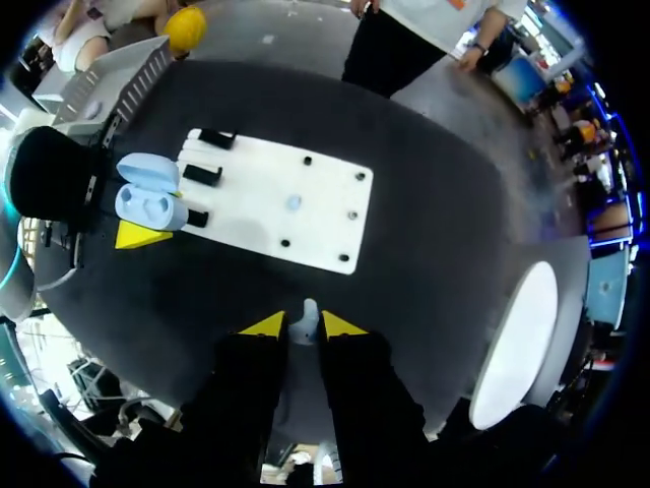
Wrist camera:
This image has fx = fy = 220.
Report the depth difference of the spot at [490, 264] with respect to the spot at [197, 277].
Approximately 2.3 inches

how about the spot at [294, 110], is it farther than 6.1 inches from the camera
Yep

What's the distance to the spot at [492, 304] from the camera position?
Approximately 12.5 inches

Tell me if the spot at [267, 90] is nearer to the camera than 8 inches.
Nope

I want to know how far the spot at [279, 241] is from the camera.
Approximately 11.0 inches

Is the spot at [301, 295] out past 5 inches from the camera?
Yep

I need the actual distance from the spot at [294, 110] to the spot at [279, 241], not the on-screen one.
Approximately 8.3 inches

